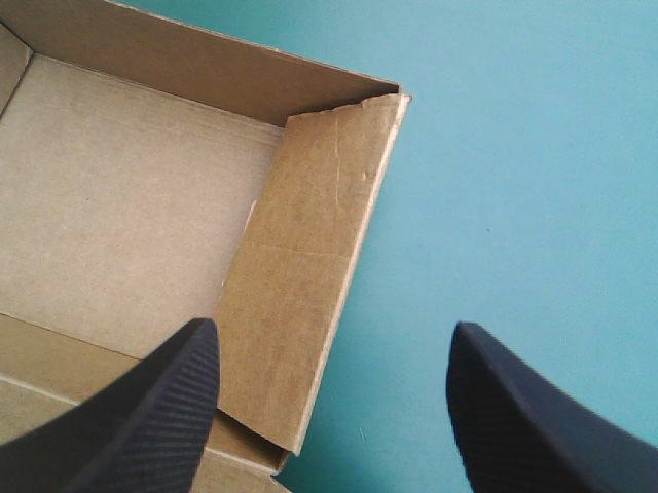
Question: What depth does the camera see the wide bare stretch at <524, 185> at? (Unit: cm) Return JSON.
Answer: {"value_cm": 35.2}

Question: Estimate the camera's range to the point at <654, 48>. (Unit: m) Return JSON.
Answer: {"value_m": 0.373}

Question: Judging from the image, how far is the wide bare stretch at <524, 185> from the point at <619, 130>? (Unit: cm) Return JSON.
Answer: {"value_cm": 7.9}

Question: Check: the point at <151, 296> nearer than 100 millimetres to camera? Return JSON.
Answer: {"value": false}

